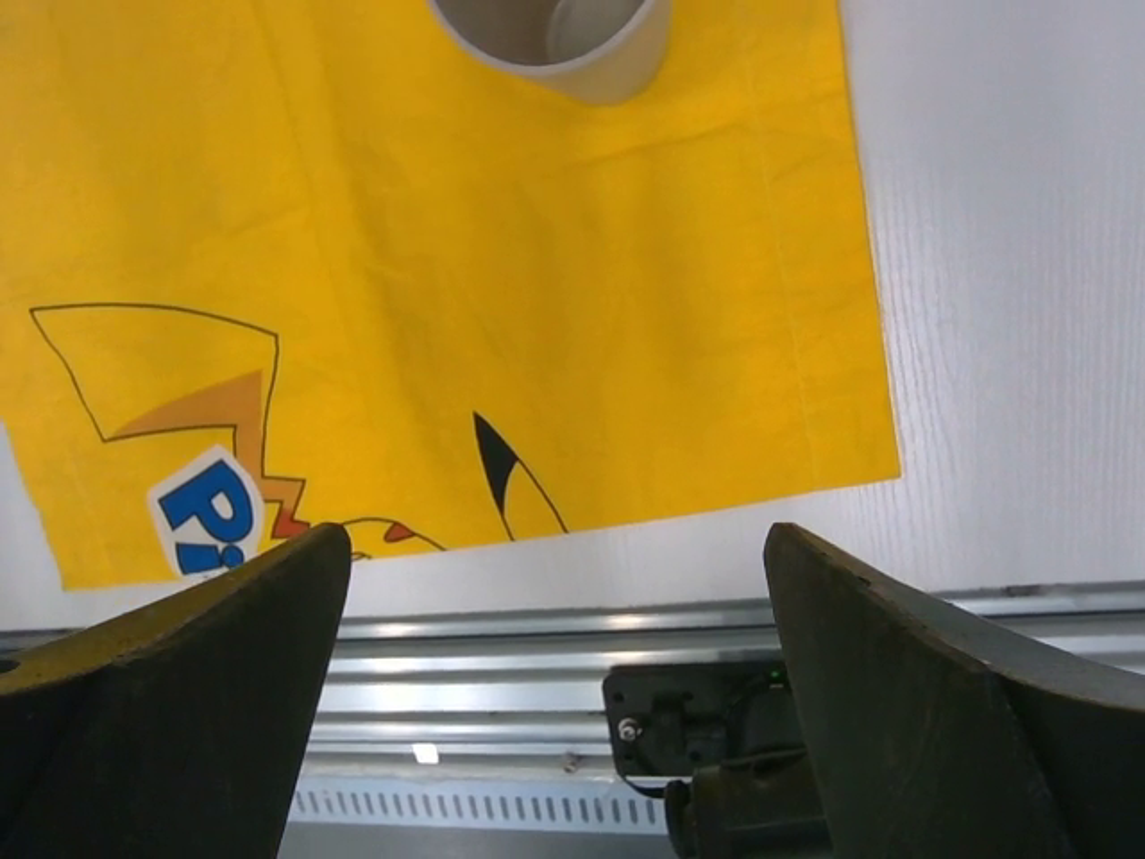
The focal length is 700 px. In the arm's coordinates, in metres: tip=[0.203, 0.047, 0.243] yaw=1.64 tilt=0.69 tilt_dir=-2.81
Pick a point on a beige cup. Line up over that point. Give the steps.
Beige cup: at (594, 52)
Going straight down, the gripper lands at: (653, 384)
Offset right in the picture ≈ -0.010 m
Offset up in the picture ≈ 0.124 m
Picture right, in the arm's axes = (cos(yaw), sin(yaw)) = (cos(1.64), sin(1.64)) = (-0.069, 0.998)
Picture up, in the arm's axes = (-sin(yaw), cos(yaw)) = (-0.998, -0.069)
Move = offset right · picture right + offset up · picture up = -0.010 · (-0.069, 0.998) + 0.124 · (-0.998, -0.069) = (-0.123, -0.019) m
Goal = tip + move = (0.203, 0.047) + (-0.123, -0.019) = (0.080, 0.028) m
Length of the move = √((-0.123)² + (-0.019)²) = 0.124 m
Lined up before the move (within 0.02 m)? 0.124 ≥ 0.02, so no
